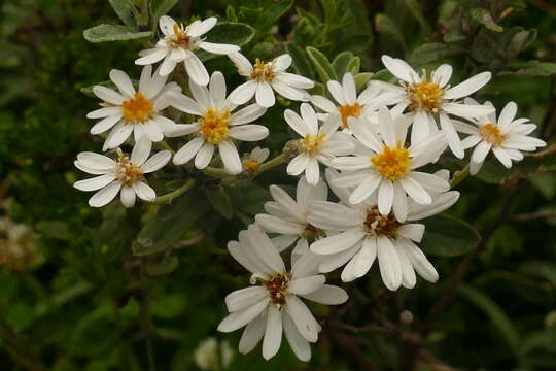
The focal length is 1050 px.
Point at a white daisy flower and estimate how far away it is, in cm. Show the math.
Pixel: (375, 238)
Endpoints: (309, 221), (419, 241)
Apparent size = √((419 - 309)² + (241 - 221)²) = 112 px
True size ≈ 2.5 cm
Depth = focal length · true size / apparent size = 1050 · 2.5 / 112 = 23.4 cm
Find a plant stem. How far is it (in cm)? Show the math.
Pixel: (175, 193)
Endpoints: (154, 202), (195, 181)
Apparent size = √((195 - 154)² + (202 - 181)²) = 46 px
True size ≈ 1.1 cm
Depth = focal length · true size / apparent size = 1050 · 1.1 / 46 = 25.1 cm
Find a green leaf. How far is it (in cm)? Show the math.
Pixel: (170, 224)
Endpoints: (134, 254), (203, 197)
Apparent size = √((203 - 134)² + (254 - 197)²) = 89 px
True size ≈ 2.2 cm
Depth = focal length · true size / apparent size = 1050 · 2.2 / 89 = 26.0 cm
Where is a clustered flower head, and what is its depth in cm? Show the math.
Pixel: (321, 143)
Endpoints: (91, 131), (544, 143)
Apparent size = √((544 - 91)² + (143 - 131)²) = 453 px
True size ≈ 10.5 cm
Depth = focal length · true size / apparent size = 1050 · 10.5 / 453 = 24.3 cm
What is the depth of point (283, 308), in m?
0.243
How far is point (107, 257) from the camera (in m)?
0.306
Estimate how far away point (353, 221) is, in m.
0.236
